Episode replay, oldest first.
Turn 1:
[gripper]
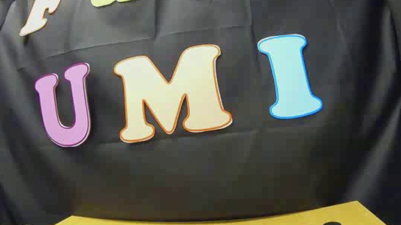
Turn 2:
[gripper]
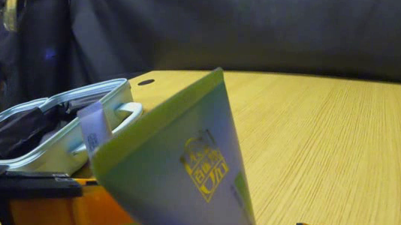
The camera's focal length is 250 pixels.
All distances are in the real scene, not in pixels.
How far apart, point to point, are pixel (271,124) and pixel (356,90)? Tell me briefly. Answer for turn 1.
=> Straight-line distance, pixel (271,124) to pixel (356,90): 31.1 centimeters.
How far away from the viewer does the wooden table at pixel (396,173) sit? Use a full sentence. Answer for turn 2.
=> Along the camera's viewing axis, the wooden table at pixel (396,173) is 18.9 centimeters out.
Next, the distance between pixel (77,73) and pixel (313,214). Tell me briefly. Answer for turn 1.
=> From pixel (77,73) to pixel (313,214) it is 100.2 centimeters.
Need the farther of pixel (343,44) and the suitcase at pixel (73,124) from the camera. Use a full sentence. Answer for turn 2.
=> Seen from the camera, of pixel (343,44) and the suitcase at pixel (73,124) the further one is pixel (343,44).
